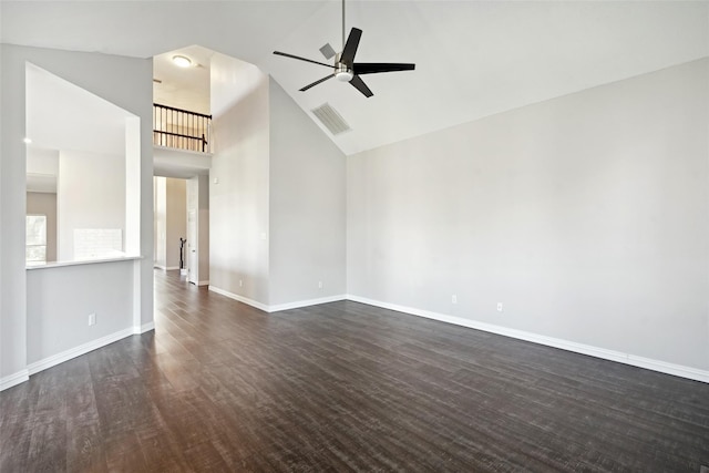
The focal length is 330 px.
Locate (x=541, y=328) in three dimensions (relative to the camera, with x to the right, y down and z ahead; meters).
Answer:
(2.32, 1.14, 4.09)

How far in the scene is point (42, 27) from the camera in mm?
2842

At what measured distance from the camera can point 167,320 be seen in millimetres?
5059

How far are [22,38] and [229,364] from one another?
3515mm

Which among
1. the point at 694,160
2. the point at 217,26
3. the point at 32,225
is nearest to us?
the point at 694,160

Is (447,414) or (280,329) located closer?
(447,414)

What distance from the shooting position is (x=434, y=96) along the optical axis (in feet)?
15.2

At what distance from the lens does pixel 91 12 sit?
2885 millimetres

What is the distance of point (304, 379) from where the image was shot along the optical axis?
3100 mm

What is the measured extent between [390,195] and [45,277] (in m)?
4.74

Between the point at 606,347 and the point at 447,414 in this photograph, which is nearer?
the point at 447,414

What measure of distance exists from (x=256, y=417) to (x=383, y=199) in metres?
4.34

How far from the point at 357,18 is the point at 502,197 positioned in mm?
2959

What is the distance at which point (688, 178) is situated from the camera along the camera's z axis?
3.13 meters

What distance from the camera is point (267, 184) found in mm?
5688

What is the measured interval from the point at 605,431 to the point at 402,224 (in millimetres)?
3912

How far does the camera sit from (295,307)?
594cm

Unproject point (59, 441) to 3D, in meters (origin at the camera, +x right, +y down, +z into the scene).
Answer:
(-1.91, 1.33, 2.13)

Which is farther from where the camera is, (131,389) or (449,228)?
(449,228)

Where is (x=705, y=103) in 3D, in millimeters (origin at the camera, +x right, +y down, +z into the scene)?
(3235, -1227, 3041)

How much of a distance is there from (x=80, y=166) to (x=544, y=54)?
7443 mm

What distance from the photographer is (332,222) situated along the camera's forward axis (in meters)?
6.57

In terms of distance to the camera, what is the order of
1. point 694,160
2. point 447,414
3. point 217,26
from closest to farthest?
point 447,414
point 694,160
point 217,26
